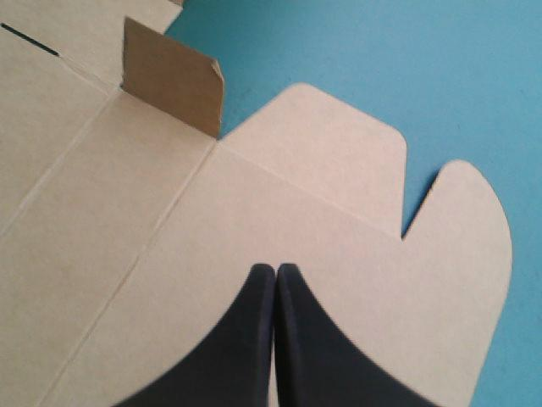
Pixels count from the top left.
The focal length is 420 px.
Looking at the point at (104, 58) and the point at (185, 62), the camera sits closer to the point at (185, 62).
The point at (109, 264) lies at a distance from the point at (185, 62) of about 16 centimeters.
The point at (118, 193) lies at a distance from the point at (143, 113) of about 8 centimeters.
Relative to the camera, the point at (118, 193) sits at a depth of 34 centimeters.
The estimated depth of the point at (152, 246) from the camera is 33 centimeters.
